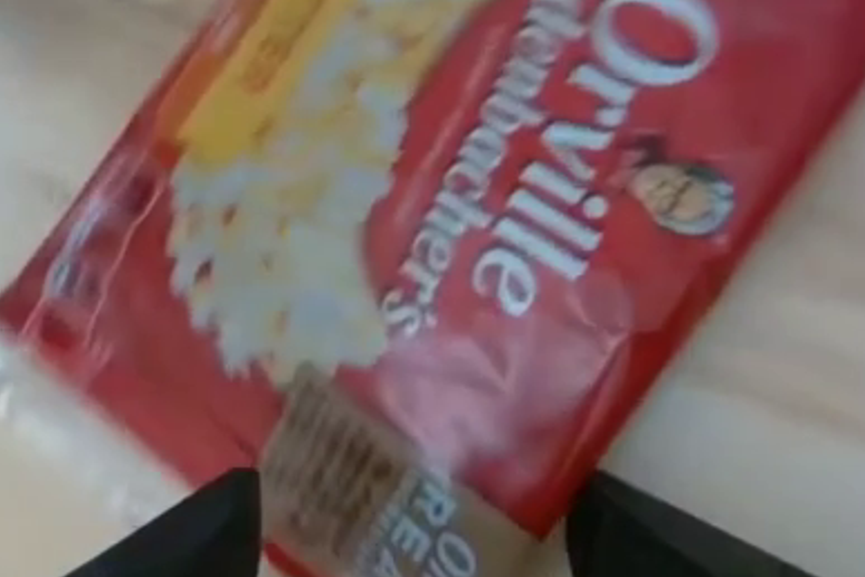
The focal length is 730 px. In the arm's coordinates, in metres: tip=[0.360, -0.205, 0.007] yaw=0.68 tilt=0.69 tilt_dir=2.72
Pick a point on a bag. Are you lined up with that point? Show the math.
Bag: pixel (407, 307)
Where the gripper would land if lowered straight down: (420, 503)
Offset right in the picture ~ 0.000 m
Offset up in the picture ~ 0.029 m
Picture right, in the arm's axes = (cos(yaw), sin(yaw)) = (cos(0.68), sin(0.68)) = (0.778, 0.629)
Picture up, in the arm's axes = (-sin(yaw), cos(yaw)) = (-0.629, 0.778)
Move = offset right * picture right + offset up * picture up = 0.000 * (0.778, 0.629) + 0.029 * (-0.629, 0.778) = (-0.018, 0.023) m
New position = tip + move = (0.360, -0.205) + (-0.018, 0.023) = (0.342, -0.182) m
Distance to move = sqrt((-0.018)**2 + 0.023**2) = 0.029 m
Lined up (within 0.02 m)? 0.029 >= 0.02, so no
